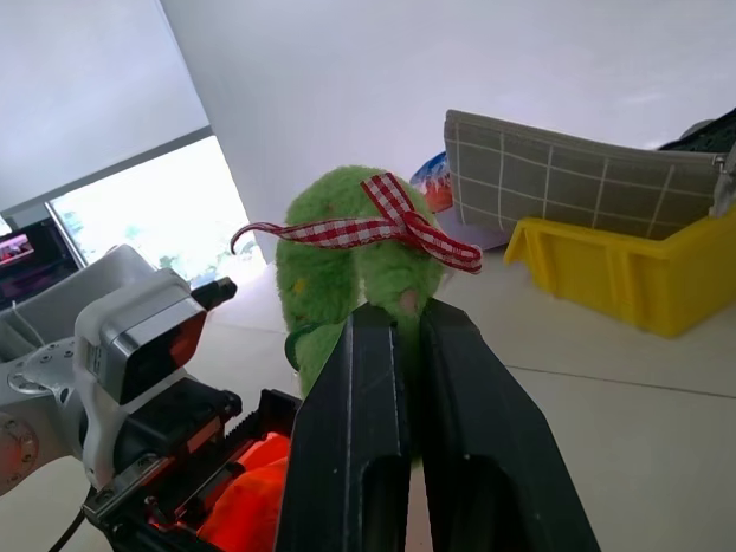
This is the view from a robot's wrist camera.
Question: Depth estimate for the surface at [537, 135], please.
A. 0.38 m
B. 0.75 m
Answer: A

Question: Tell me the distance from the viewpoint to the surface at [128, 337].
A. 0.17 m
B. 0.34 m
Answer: A

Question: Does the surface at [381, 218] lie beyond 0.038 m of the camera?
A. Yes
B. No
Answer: A

